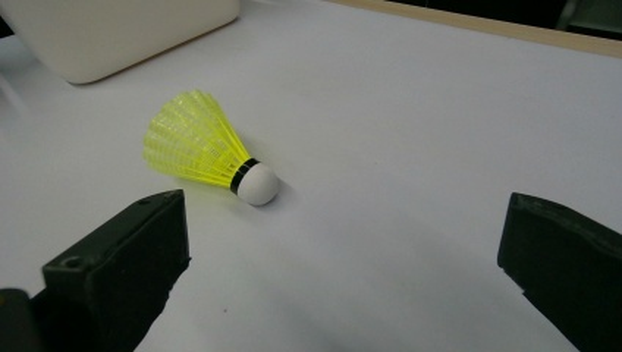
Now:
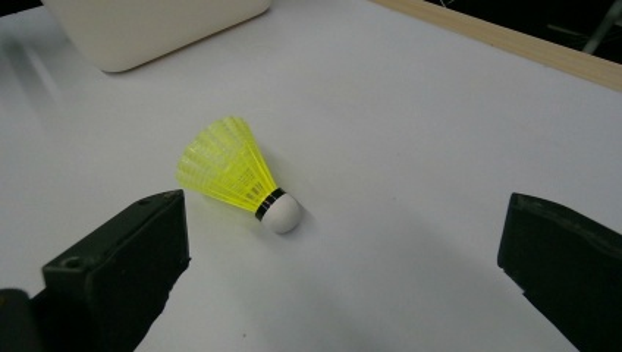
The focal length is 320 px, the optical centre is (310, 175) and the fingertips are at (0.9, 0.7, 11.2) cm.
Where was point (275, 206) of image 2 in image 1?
[249, 175]
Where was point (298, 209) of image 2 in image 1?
[275, 180]
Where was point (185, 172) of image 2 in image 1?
[152, 148]
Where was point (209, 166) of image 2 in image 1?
[177, 139]
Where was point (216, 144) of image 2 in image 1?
[183, 115]
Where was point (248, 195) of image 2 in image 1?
[221, 169]
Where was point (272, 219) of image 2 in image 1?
[247, 189]
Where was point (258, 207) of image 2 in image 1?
[232, 179]
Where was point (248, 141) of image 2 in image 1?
[218, 114]
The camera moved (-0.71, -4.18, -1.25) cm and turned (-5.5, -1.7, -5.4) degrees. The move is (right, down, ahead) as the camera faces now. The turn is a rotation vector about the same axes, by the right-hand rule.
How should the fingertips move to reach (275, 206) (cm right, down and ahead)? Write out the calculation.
In image 1: (249, 175)
Lens distortion: small
With the camera's turn undone = (249, 175) rotated by (5.5, 1.7, 5.4) degrees = (260, 139)
Disparity in y = 139 − 206 = -67 px
Pixels from centre = 139 − 175 = -36 px
Depth = (focal length × move down − pixels from centre × move ahead) ÷ disparity = (320 × (-4.18) − (-36) × (-1.25)) ÷ (-67) = (-1337.6 − 45) ÷ (-67) = -1382.6 ÷ (-67) = 20.6 cm
Right of the camera = (x − centre x) × depth ÷ focal length = (275 − 310) × 20.6 ÷ 320 = -2.3 cm
Down from the camera = (y − centre y) × depth ÷ focal length = (206 − 175) × 20.6 ÷ 320 = 2.0 cm
Offset = (right, down, depth) − fingertips = (-2.3, 2.0, 20.6) − (0.9, 0.7, 11.2) = (-3.2, 1.3, 9.4) cm
Between the fingers? no
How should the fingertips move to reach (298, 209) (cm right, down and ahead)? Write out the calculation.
In image 1: (275, 180)
Lens distortion: small
With the camera's turn undone = (275, 180) rotated by (5.5, 1.7, 5.4) degrees = (286, 146)
Disparity in y = 146 − 209 = -63 px
Pixels from centre = 146 − 175 = -29 px
Depth = (focal length × move down − pixels from centre × move ahead) ÷ disparity = (320 × (-4.18) − (-29) × (-1.25)) ÷ (-63) = (-1337.6 − 36.25) ÷ (-63) = -1373.85 ÷ (-63) = 21.8 cm
Right of the camera = (x − centre x) × depth ÷ focal length = (298 − 310) × 21.8 ÷ 320 = -0.8 cm
Down from the camera = (y − centre y) × depth ÷ focal length = (209 − 175) × 21.8 ÷ 320 = 2.3 cm
Offset = (right, down, depth) − fingertips = (-0.8, 2.3, 21.8) − (0.9, 0.7, 11.2) = (-1.7, 1.6, 10.6) cm
Between the fingers? no
